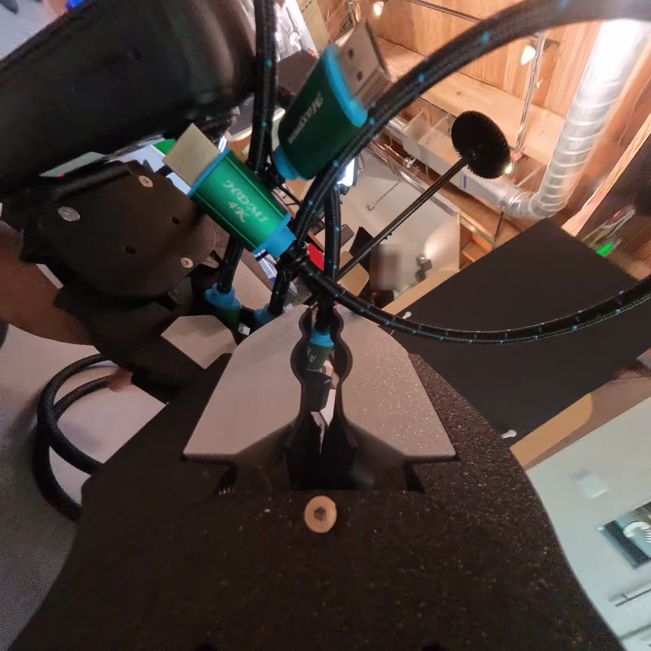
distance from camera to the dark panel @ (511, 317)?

The dark panel @ (511, 317) has a depth from the camera of 50.1 cm.

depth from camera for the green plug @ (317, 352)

The depth of the green plug @ (317, 352) is 13.4 cm.

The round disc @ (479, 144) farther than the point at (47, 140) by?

The offset in depth of the round disc @ (479, 144) relative to the point at (47, 140) is 142.2 cm.

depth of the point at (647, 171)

The camera's distance to the point at (647, 171) comes out to 176.3 cm.

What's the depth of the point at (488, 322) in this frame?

The point at (488, 322) is at a depth of 50.3 cm.

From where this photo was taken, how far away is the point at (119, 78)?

Seen from the camera, the point at (119, 78) lies at a depth of 6.6 cm.

